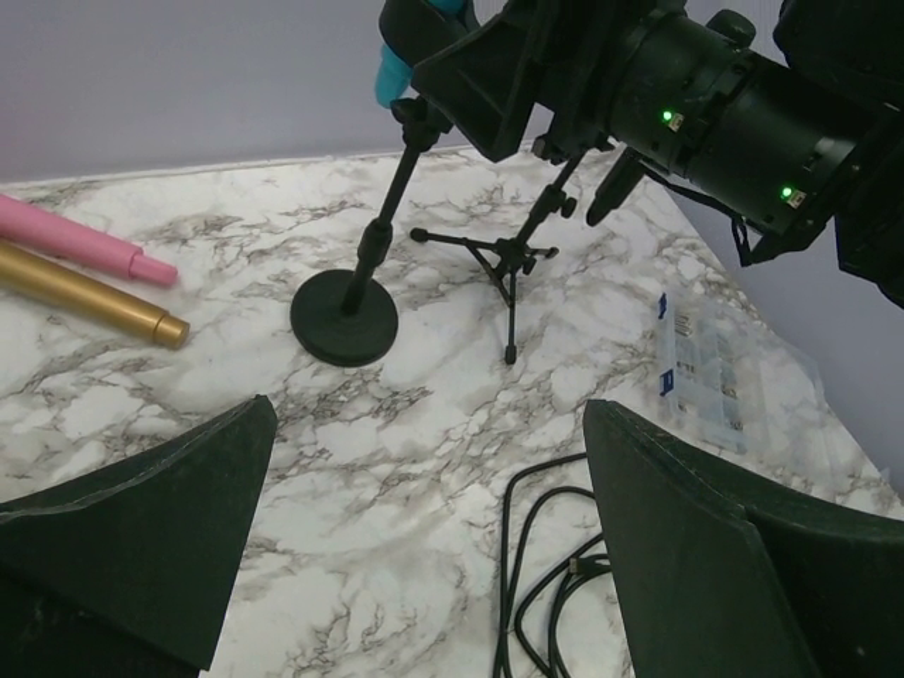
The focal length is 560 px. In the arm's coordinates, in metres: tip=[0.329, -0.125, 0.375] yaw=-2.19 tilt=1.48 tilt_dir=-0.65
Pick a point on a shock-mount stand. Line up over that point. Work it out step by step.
Shock-mount stand: at (343, 314)
Going straight down, the gripper lands at: (297, 616)
Gap right in the picture: about 0.002 m
Gap up in the picture: about 0.275 m
Picture right, in the arm's axes = (cos(yaw), sin(yaw)) = (cos(-2.19), sin(-2.19)) = (-0.580, -0.814)
Picture up, in the arm's axes = (-sin(yaw), cos(yaw)) = (0.814, -0.580)
Move = gap right * picture right + gap up * picture up = 0.002 * (-0.580, -0.814) + 0.275 * (0.814, -0.580) = (0.223, -0.161) m
Target = tip + move = (0.329, -0.125) + (0.223, -0.161) = (0.552, -0.286) m
Length of the move = sqrt(0.223^2 + (-0.161)^2) = 0.275 m
Lined up before moving (within 0.02 m)? 0.275 >= 0.02, so no
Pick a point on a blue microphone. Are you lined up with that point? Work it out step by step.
Blue microphone: at (393, 76)
Going straight down, the gripper lands at: (297, 616)
Gap right in the picture: about -0.012 m (measured in the arm's xy plane; from this camera angle, the point appears right of the landing spot)
Gap up in the picture: about 0.270 m
Picture right, in the arm's axes = (cos(yaw), sin(yaw)) = (cos(-2.19), sin(-2.19)) = (-0.580, -0.814)
Picture up, in the arm's axes = (-sin(yaw), cos(yaw)) = (0.814, -0.580)
Move = gap right * picture right + gap up * picture up = -0.012 * (-0.580, -0.814) + 0.270 * (0.814, -0.580) = (0.227, -0.147) m
Target = tip + move = (0.329, -0.125) + (0.227, -0.147) = (0.556, -0.272) m
Length of the move = sqrt(0.227^2 + (-0.147)^2) = 0.270 m
Lined up (within 0.02 m)? 0.270 >= 0.02, so no
